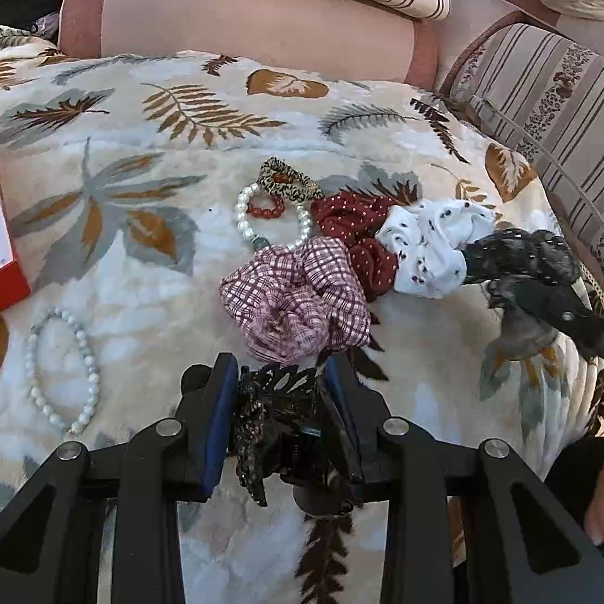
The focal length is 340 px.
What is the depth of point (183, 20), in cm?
44.7
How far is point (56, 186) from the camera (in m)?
0.22
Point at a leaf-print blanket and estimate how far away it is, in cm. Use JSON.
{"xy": [127, 161], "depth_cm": 25.5}
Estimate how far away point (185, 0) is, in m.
0.42
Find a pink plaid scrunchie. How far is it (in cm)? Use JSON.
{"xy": [295, 305], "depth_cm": 17.3}
